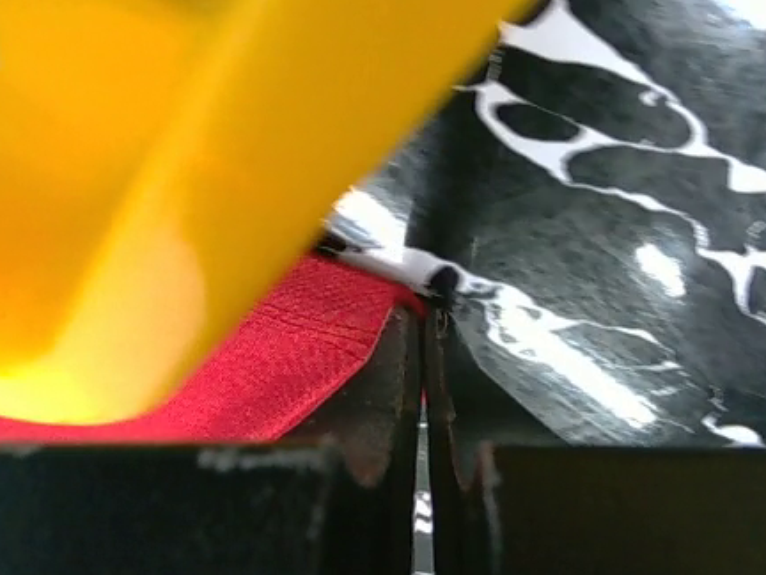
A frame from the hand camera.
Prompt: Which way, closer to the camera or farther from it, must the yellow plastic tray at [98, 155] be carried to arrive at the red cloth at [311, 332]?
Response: farther

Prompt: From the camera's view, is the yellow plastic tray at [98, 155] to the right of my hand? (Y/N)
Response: N

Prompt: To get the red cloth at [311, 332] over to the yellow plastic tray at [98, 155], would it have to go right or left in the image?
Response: left

